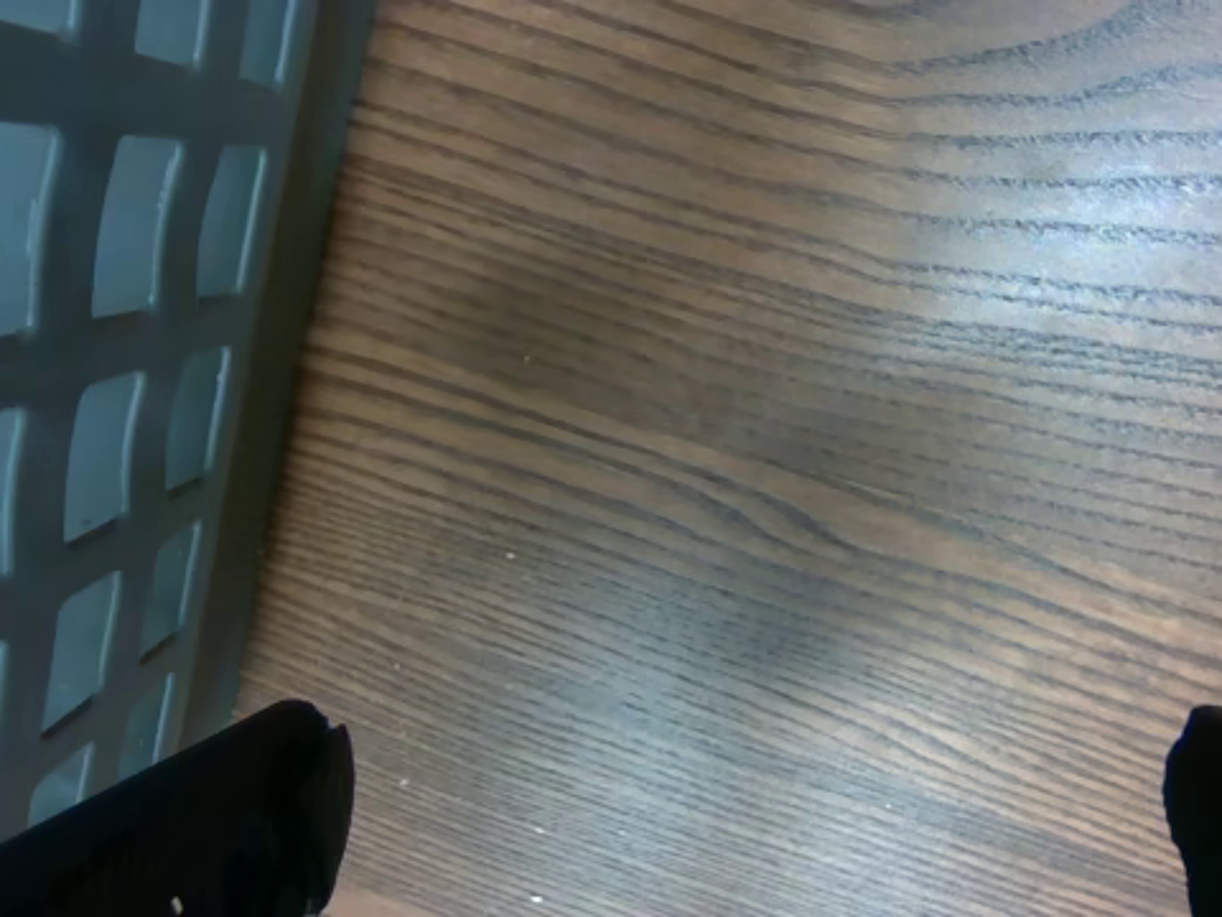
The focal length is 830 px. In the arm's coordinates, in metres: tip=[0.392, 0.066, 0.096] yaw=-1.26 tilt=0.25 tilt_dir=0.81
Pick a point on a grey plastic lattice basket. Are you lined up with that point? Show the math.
Grey plastic lattice basket: pixel (131, 123)
Going straight down, the gripper lands at: (780, 500)
Gap right in the image ≈ -0.081 m
Gap up in the image ≈ 0.072 m
Image right, in the arm's axes = (cos(yaw), sin(yaw)) = (cos(-1.26), sin(-1.26)) = (0.306, -0.952)
Image up, in the arm's axes = (-sin(yaw), cos(yaw)) = (0.952, 0.306)
Move = gap right · image right + gap up · image up = -0.081 · (0.306, -0.952) + 0.072 · (0.952, 0.306) = (0.044, 0.099) m
Target = tip + move = (0.392, 0.066) + (0.044, 0.099) = (0.436, 0.165) m
Length of the move = √(0.044² + 0.099²) = 0.108 m
Lined up (within 0.02 m)? 0.108 ≥ 0.02, so no
